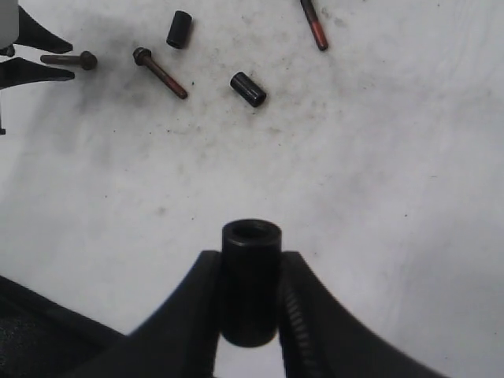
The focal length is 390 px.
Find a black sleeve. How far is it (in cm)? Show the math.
Pixel: (250, 292)
Edges: (248, 347), (252, 219)
Span in pixels = √((252 - 248)² + (347 - 219)²) = 128 px
Physical span ≈ 3.6 cm
Distance = focal length × physical span / span in pixels = 390 × 3.6 / 128 = 11.0 cm
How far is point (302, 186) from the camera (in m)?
0.353
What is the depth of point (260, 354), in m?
0.336
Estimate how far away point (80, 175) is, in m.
0.418
